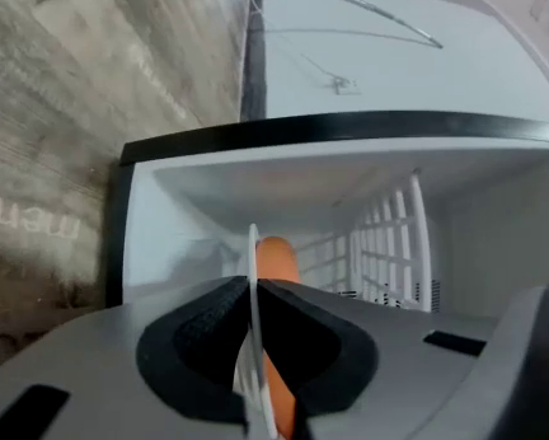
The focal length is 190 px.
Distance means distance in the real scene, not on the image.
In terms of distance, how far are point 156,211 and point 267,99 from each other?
0.583 m

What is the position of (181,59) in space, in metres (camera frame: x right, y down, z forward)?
(-0.142, -0.249, 0.211)

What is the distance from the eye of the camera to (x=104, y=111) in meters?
0.112

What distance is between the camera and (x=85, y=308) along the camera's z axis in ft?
0.351

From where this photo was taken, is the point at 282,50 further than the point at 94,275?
Yes

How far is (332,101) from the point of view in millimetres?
530

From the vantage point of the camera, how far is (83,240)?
0.355 feet

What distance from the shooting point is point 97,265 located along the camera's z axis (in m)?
0.121

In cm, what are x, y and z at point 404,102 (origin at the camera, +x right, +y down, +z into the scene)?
(44.3, -36.3, 50.4)

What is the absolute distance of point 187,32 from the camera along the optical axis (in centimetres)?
21.1

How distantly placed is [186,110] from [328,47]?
27.72 inches

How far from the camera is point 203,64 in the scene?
0.286 meters

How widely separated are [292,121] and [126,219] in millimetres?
130

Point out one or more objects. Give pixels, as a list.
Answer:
- orange food (278, 262)
- plate (253, 257)

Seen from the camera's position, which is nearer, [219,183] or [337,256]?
[219,183]

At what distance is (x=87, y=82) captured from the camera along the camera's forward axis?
8.6cm

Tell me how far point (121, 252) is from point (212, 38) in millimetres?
490
